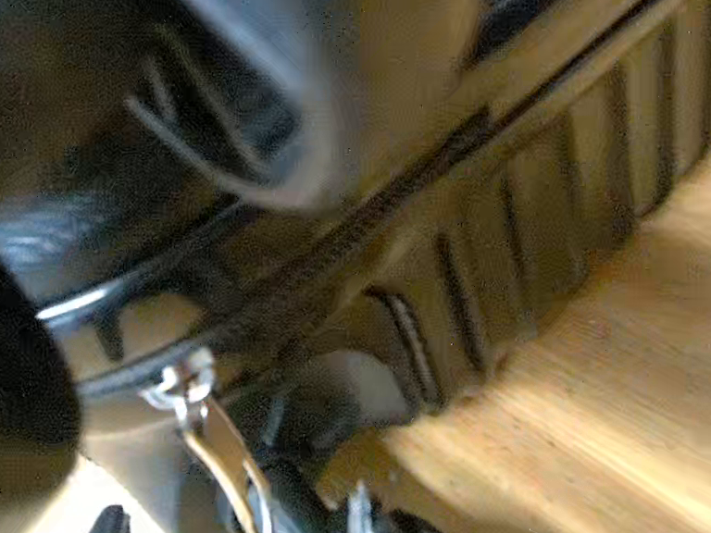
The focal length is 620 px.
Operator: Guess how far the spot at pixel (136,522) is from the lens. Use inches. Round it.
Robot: I'd say 8 in.
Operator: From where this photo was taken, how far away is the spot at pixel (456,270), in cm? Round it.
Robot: That's 16 cm.
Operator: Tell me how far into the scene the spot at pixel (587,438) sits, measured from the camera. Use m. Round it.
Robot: It's 0.19 m away.
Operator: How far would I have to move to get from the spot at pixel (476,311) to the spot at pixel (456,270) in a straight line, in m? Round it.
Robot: roughly 0.02 m
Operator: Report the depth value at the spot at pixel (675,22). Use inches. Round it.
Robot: 7 in, roughly.
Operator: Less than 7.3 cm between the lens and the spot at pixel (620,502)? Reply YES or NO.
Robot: NO
